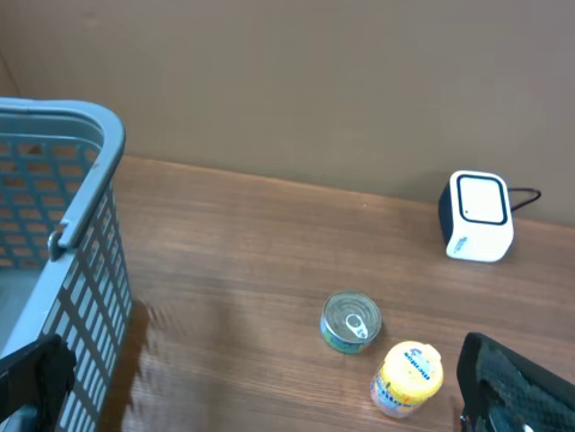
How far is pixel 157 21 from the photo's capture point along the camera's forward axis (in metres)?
0.56

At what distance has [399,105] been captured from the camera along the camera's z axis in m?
0.60

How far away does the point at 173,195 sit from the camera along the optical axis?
26.66 inches

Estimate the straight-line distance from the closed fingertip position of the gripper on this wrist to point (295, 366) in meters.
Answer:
0.42

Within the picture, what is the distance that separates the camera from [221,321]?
0.52 meters

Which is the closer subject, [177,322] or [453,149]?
[177,322]

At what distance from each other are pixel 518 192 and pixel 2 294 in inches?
31.83

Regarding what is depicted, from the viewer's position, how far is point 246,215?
0.66 m

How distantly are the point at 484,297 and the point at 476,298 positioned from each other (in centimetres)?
1.4

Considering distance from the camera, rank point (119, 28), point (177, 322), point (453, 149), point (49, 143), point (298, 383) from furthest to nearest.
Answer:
point (453, 149) → point (119, 28) → point (177, 322) → point (298, 383) → point (49, 143)

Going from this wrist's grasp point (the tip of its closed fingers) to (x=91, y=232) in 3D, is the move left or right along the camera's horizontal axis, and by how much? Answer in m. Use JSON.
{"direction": "left", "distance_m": 0.157}

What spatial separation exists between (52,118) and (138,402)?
327mm

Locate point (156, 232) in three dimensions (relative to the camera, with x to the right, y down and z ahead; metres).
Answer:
(-0.212, 0.026, 0.617)

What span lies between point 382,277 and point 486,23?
1.196 ft

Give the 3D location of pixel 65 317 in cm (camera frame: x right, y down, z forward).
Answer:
(-15.9, 7.2, 26.7)

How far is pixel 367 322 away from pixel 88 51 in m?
0.59

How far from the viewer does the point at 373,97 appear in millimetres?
599

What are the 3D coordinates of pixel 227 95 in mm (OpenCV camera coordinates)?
(-99, -196, 628)

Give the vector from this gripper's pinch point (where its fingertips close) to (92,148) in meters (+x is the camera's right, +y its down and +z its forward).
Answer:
(-0.184, -0.100, 0.272)

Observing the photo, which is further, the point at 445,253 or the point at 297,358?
the point at 445,253

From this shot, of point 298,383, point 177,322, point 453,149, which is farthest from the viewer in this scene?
point 453,149

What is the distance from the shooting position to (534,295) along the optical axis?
58.9 cm

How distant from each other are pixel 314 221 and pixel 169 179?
27.6 cm

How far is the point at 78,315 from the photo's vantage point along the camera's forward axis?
29.9cm

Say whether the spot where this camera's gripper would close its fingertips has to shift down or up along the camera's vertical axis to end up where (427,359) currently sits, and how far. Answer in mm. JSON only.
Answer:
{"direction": "down", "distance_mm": 114}

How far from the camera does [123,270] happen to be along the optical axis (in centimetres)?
42.2

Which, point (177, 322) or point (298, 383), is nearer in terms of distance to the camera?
point (298, 383)
